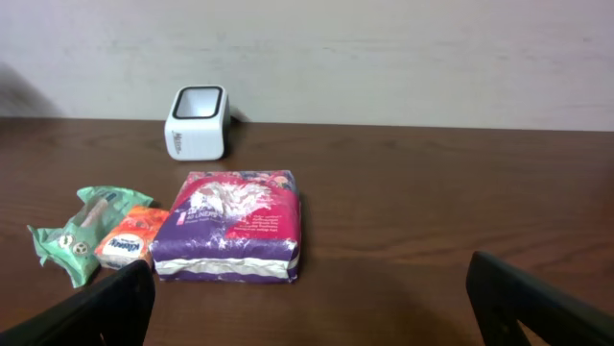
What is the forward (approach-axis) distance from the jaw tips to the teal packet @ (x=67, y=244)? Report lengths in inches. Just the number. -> 6.3
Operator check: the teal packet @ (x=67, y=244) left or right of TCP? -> left
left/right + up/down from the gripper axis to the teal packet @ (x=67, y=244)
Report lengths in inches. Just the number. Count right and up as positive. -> -8.8, -4.4
